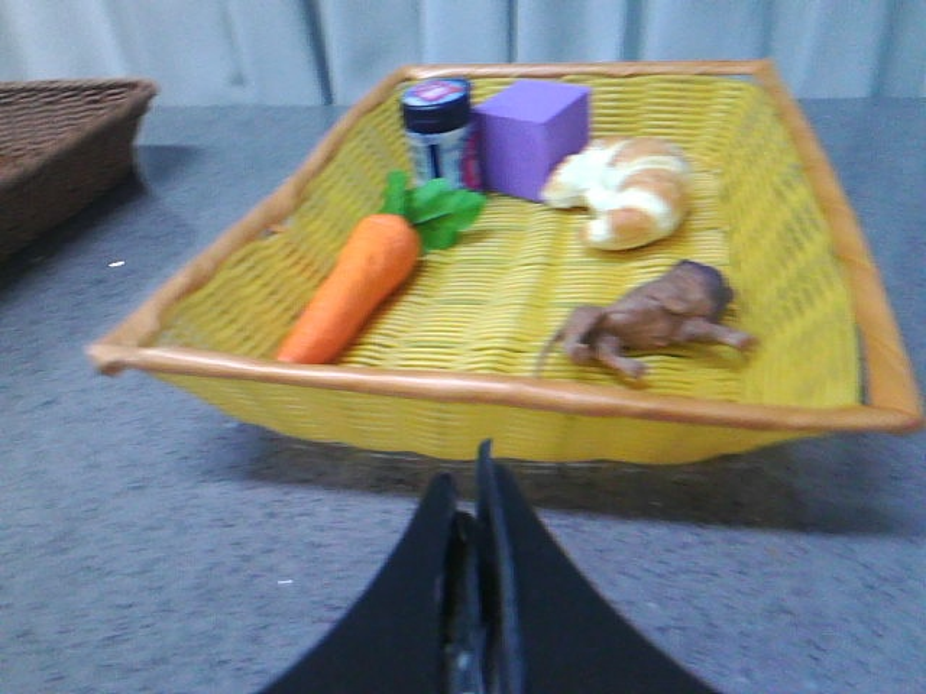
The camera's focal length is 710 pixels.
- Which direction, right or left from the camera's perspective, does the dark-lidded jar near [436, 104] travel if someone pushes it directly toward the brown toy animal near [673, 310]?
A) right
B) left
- A
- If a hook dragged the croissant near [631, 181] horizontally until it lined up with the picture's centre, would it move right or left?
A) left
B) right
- A
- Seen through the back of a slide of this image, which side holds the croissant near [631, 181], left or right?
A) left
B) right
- A
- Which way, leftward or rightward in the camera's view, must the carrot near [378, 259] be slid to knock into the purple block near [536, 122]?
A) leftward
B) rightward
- B
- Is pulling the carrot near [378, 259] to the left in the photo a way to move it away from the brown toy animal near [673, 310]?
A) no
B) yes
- B
